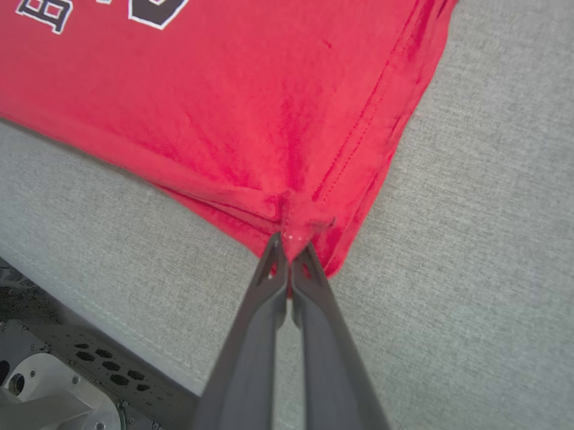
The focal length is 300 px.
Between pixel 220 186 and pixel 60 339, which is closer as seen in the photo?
pixel 220 186

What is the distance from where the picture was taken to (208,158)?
0.15m

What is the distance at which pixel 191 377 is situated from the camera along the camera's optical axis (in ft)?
0.47

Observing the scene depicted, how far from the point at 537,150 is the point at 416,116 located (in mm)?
55

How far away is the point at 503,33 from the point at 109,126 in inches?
8.60

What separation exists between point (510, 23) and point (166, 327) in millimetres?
239

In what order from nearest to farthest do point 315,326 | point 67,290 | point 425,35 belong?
point 315,326
point 425,35
point 67,290

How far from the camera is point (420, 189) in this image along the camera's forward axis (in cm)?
13.8

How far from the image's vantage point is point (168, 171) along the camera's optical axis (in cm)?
14.9

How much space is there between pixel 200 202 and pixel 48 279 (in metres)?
0.12

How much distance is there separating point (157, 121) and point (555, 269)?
20.2 centimetres

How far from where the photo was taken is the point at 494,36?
14.9 centimetres

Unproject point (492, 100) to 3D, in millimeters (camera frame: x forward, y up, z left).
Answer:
(142, 55, -99)

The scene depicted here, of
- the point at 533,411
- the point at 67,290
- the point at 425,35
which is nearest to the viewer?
the point at 533,411

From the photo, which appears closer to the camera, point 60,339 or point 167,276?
point 167,276

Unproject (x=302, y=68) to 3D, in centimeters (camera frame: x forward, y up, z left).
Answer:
(15.4, 7.7, -0.8)

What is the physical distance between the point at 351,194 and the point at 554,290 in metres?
0.09

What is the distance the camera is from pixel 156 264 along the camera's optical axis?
156 millimetres

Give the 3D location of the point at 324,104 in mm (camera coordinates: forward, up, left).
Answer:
(146, 55, -19)

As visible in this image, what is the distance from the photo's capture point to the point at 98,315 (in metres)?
0.16

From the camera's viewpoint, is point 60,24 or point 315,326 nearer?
point 315,326

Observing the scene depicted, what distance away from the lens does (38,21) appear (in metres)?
0.20

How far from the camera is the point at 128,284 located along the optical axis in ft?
0.52
